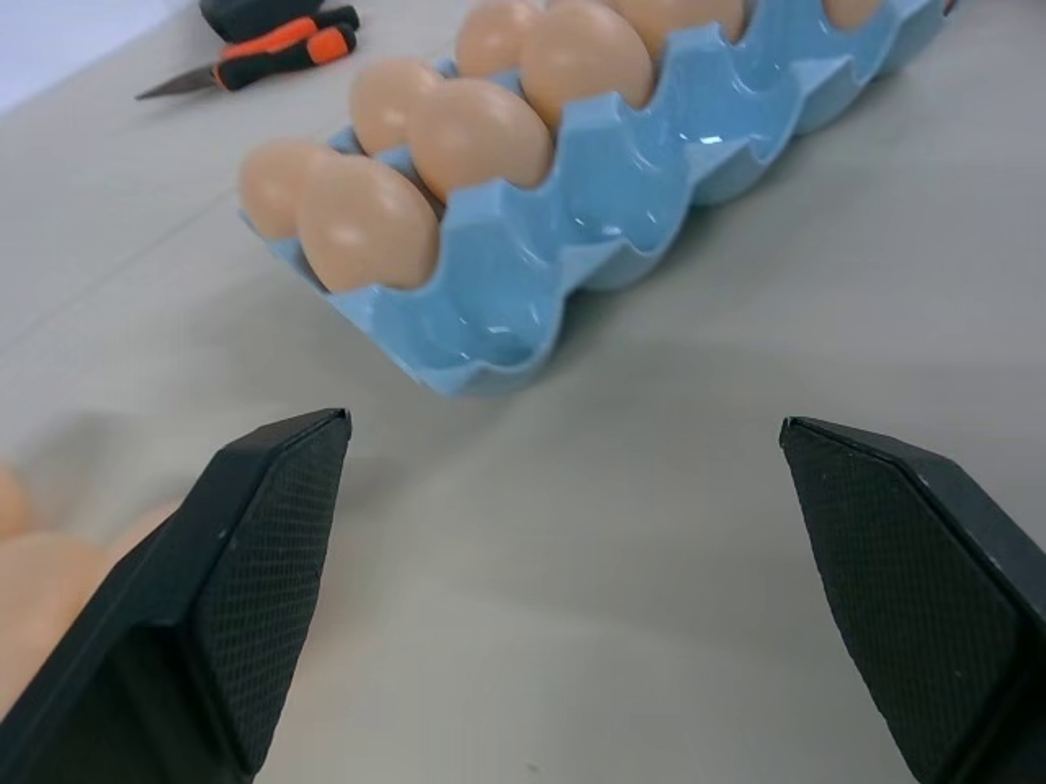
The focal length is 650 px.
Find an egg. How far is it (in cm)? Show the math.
Location: (582, 53)
Edge pixels: (522, 73), (643, 45)
Apparent span = √((643 − 522)² + (73 − 45)²) = 124 px
Physical span ≈ 3.6 cm
Depth = focal length × physical span ÷ apparent span = 650 × 3.6 ÷ 124 = 18.9 cm
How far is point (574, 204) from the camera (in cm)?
18.1
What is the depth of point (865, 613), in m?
0.078
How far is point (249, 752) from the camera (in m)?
0.066
